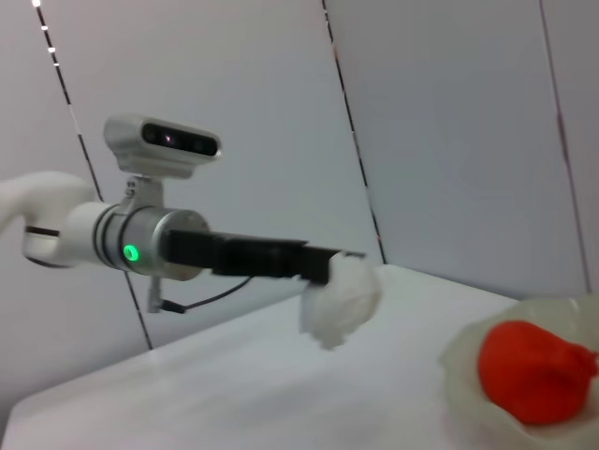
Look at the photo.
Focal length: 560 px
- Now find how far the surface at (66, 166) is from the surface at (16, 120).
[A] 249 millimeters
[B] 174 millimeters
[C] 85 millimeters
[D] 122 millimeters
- C
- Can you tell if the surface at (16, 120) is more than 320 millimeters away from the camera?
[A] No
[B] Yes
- B
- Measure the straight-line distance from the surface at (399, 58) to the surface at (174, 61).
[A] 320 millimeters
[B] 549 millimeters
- A
